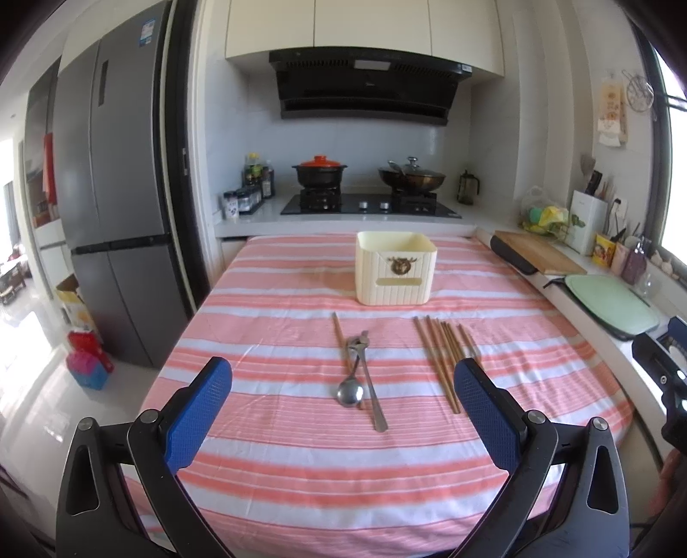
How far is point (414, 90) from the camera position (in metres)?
1.03

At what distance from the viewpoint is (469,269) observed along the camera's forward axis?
723 millimetres

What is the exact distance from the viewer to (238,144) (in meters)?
1.11

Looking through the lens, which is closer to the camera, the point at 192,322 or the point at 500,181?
the point at 192,322

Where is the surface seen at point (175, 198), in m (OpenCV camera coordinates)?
(-0.601, -0.308, 0.789)

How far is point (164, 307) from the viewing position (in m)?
1.03

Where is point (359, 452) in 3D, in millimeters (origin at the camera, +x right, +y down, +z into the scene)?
(22, 207, 279)

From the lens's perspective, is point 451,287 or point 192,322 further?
point 451,287

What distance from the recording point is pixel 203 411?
0.08 metres

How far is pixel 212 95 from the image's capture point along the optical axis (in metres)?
0.73

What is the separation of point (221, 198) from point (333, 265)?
2.031 feet

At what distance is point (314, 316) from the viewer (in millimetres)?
529

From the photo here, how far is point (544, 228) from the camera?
85.6 centimetres

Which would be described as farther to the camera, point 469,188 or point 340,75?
point 469,188

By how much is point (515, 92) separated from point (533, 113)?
12.4 centimetres

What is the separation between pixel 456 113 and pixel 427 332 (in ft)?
4.62

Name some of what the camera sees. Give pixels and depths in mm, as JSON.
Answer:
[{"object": "metal spoon", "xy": [351, 389], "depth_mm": 358}, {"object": "cream ribbed box", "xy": [395, 268], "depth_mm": 524}, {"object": "single wooden chopstick", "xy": [341, 344], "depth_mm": 463}]

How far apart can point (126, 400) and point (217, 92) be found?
5.335 ft
